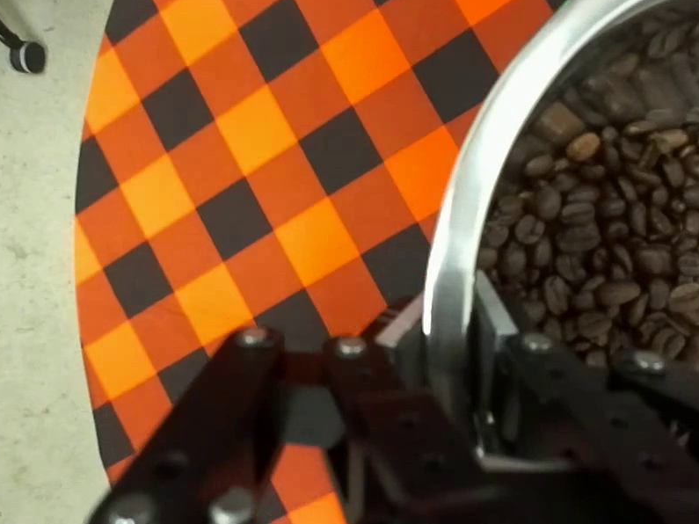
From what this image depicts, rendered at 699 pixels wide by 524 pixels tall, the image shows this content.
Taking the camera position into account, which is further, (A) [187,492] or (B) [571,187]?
(B) [571,187]

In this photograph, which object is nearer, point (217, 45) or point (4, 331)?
point (217, 45)

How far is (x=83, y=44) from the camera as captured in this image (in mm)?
1211

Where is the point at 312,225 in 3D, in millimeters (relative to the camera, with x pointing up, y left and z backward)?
(23, 23, -399)

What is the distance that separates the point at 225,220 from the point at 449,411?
1.080 ft

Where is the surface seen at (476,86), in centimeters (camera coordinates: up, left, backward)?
(10.1, -7.2, -36.9)

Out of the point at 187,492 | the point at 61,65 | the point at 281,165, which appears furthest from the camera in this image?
the point at 61,65

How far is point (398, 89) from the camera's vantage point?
38.0 cm

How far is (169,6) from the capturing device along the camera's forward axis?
0.408m

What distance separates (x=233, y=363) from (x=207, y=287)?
1.008ft

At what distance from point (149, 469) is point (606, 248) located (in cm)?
18.6

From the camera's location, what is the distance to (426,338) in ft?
0.436

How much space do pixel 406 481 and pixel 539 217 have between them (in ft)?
0.520

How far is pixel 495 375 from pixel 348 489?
1.68 inches

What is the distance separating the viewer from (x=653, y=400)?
11.8cm

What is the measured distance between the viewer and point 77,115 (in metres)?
1.230

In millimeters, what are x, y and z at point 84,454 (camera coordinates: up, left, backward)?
(-387, 532, -1293)

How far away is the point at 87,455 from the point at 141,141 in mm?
1059

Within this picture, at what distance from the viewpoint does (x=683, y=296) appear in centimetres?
22.7

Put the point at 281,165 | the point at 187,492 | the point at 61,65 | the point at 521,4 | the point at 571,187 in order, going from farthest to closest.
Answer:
the point at 61,65 > the point at 281,165 > the point at 521,4 > the point at 571,187 > the point at 187,492

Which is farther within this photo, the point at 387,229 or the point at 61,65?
the point at 61,65

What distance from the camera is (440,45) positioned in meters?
0.372

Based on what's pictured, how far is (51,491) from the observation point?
132.7 centimetres
